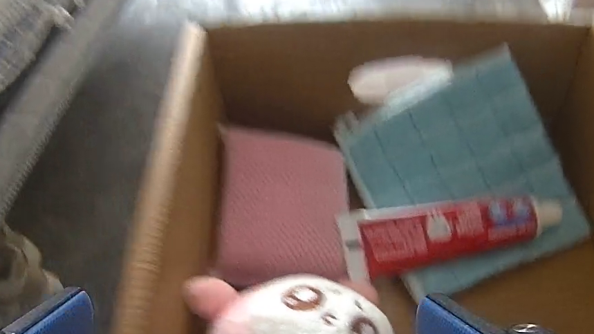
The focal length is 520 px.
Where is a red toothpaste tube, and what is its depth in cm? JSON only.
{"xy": [447, 238], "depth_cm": 28.5}
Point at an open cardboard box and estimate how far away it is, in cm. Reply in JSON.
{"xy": [157, 175], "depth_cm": 22.6}
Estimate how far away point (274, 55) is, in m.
0.326
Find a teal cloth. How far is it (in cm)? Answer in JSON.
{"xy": [454, 148], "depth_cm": 32.7}
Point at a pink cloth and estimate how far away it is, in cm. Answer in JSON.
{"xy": [281, 203], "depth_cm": 30.5}
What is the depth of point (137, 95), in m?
1.084
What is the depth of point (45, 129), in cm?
64.0
